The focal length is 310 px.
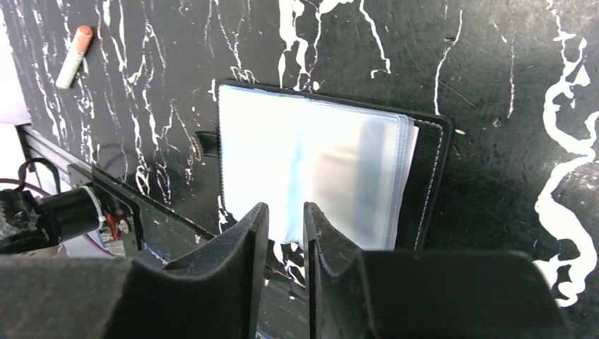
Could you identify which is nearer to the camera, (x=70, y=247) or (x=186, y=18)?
(x=186, y=18)

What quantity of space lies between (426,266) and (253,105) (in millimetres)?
179

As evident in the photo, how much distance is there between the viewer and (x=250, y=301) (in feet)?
0.35

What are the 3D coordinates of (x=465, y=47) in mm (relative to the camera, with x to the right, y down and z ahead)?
(69, -52, 127)

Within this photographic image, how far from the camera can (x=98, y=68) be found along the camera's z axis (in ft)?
1.08

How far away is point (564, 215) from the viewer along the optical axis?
12.3 cm

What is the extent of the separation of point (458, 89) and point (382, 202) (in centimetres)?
6.4

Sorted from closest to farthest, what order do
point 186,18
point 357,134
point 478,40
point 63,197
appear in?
point 478,40
point 357,134
point 186,18
point 63,197

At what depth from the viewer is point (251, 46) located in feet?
0.64

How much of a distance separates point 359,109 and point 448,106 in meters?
0.04

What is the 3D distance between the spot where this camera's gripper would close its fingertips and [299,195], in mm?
44

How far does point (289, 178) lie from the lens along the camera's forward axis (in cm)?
19.4

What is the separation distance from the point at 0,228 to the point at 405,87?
16.45 inches

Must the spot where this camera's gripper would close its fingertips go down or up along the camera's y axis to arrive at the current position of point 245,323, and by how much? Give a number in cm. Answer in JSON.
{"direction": "down", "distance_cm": 3.2}

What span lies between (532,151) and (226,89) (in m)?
0.18

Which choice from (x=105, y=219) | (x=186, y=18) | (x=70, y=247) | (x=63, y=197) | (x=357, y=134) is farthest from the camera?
(x=70, y=247)

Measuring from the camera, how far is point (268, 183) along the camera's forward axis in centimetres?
20.7

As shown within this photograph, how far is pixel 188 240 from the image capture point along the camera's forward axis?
31.7 centimetres

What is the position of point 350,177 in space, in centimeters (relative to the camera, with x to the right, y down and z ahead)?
(2.7, 0.3, 16.8)

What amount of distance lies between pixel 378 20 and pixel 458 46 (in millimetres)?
39

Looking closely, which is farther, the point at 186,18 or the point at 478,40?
the point at 186,18

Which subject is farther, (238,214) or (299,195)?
(238,214)

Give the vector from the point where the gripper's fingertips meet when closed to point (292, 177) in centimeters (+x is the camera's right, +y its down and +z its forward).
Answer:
(0.3, -1.5, 4.4)

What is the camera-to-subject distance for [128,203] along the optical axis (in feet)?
1.22

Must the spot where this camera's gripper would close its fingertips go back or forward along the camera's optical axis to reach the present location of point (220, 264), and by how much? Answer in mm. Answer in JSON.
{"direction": "back", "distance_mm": 74}

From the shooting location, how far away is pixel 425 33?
5.30 inches

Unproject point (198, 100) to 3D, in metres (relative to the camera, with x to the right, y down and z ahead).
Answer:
(-0.080, -0.057, 0.241)
